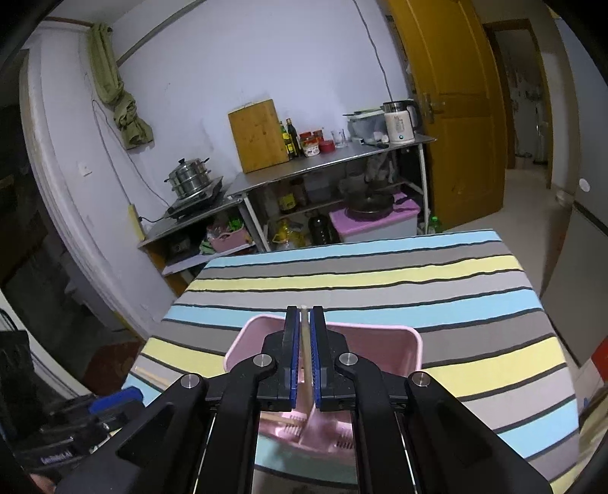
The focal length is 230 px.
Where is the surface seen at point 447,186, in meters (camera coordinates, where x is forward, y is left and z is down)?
(1.290, -0.963, -0.453)

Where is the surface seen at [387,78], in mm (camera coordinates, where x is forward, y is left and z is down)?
(1192, -586, -1217)

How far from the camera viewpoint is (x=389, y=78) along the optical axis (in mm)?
1189

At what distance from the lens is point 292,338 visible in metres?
0.093

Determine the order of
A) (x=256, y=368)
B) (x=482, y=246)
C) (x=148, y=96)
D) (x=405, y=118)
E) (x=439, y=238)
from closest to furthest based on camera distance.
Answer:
(x=256, y=368) → (x=482, y=246) → (x=439, y=238) → (x=405, y=118) → (x=148, y=96)

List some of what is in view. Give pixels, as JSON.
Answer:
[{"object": "pale chopstick", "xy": [306, 353]}]

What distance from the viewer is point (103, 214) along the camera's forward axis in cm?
90.9

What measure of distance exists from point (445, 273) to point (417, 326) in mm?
126

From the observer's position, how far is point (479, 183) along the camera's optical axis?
4.270ft

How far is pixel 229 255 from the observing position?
4.208 ft

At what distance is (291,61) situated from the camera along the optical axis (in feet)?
3.647

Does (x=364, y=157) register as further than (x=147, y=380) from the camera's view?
Yes

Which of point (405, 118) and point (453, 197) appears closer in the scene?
point (405, 118)

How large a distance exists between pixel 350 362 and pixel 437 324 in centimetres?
26.2

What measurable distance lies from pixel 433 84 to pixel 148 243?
193.2 cm

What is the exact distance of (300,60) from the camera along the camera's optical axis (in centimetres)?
111.3

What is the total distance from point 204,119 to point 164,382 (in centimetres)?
152.7

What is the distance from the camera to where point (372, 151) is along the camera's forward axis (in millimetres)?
1055
